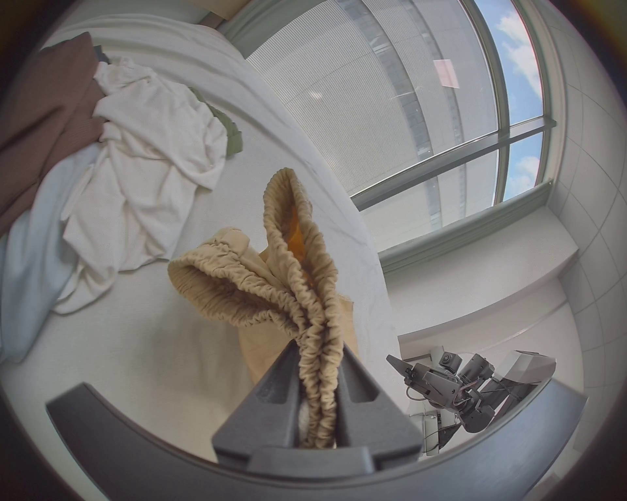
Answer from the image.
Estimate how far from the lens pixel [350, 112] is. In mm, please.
It's about 923 millimetres away.

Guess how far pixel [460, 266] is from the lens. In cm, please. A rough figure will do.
Estimated at 154 centimetres.

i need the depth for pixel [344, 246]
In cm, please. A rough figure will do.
About 63 centimetres from the camera.

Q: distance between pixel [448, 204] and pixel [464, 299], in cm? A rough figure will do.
About 103 centimetres.

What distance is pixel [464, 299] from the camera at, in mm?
I'd estimate 1397 millimetres.

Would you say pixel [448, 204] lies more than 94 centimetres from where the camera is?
Yes

